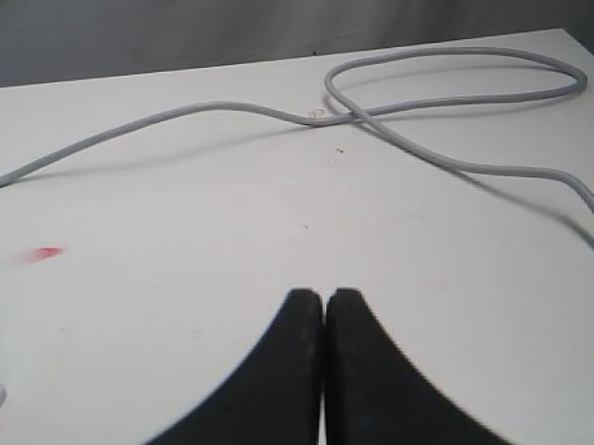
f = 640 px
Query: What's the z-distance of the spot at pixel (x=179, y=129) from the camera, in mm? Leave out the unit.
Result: 555
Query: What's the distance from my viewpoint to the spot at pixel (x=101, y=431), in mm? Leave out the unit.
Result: 318
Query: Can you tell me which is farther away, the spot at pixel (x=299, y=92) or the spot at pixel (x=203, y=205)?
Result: spot at pixel (x=299, y=92)
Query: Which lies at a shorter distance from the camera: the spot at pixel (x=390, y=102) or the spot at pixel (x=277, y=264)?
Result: spot at pixel (x=277, y=264)
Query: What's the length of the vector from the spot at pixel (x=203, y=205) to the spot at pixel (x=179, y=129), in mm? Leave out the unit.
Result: 121
